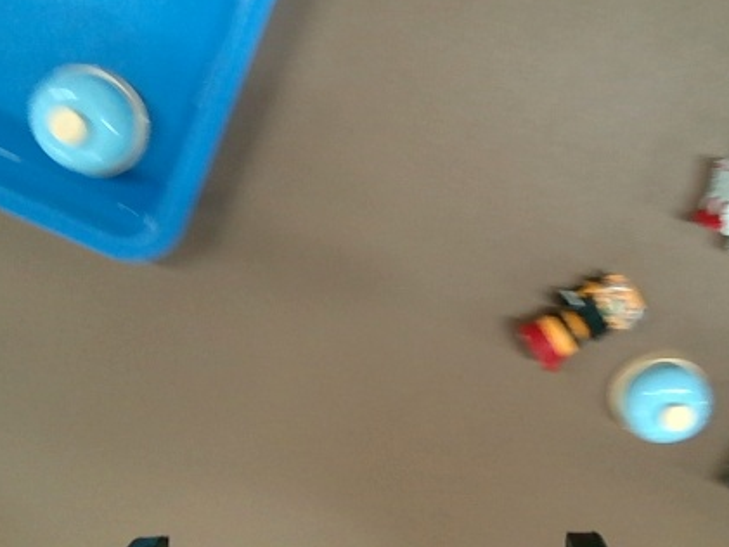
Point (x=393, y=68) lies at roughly 42.3 centimeters from the camera.
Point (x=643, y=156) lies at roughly 42.9 centimeters from the camera.
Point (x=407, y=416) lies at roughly 48.9 centimeters from the camera.
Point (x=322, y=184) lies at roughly 44.6 centimeters from the camera.
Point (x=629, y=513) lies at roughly 50.5 centimeters from the camera.
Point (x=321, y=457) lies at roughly 50.2 centimeters from the camera.
